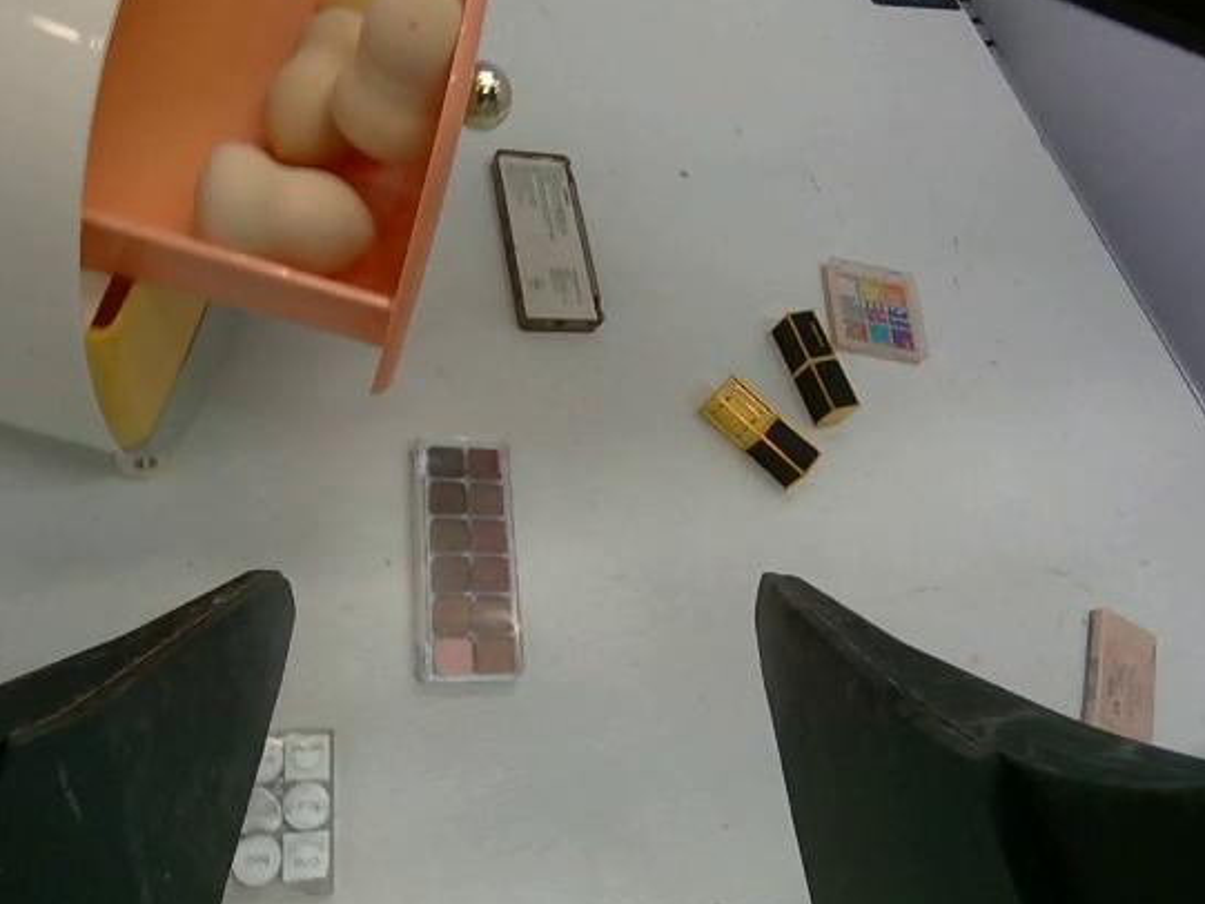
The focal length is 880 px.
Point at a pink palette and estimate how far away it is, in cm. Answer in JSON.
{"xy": [1121, 669], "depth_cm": 55.5}
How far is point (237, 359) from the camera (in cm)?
46.3
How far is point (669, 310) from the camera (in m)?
0.565
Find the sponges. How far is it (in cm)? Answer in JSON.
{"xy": [344, 87], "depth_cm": 27.1}
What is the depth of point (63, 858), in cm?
8.3
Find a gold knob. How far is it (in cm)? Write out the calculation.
Pixel: (491, 96)
Edge pixels: (484, 131), (496, 67)
Span in the image = √((496 - 484)² + (131 - 67)²) = 65 px
True span ≈ 2.1 cm
Depth = focal length × true span / span in the image = 880 × 2.1 / 65 = 28.4 cm
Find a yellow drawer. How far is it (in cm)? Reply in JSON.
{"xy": [136, 364], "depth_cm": 29.4}
